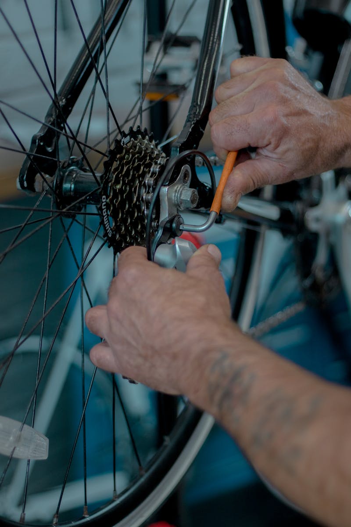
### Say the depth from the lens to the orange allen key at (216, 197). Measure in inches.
25.2 inches.

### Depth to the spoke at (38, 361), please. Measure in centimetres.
71.6 centimetres.

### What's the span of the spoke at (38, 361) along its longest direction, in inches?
11.2 inches.

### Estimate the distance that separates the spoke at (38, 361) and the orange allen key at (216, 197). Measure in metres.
0.222 metres.

